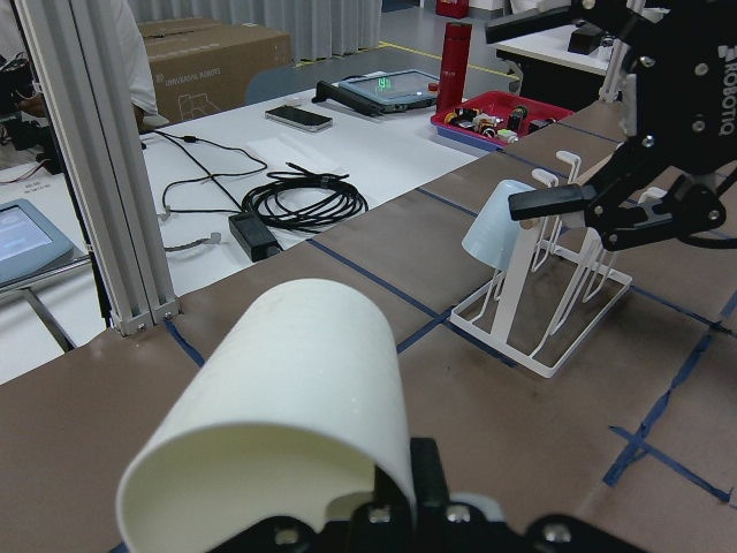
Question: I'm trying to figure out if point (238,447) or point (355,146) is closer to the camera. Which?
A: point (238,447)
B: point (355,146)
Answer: A

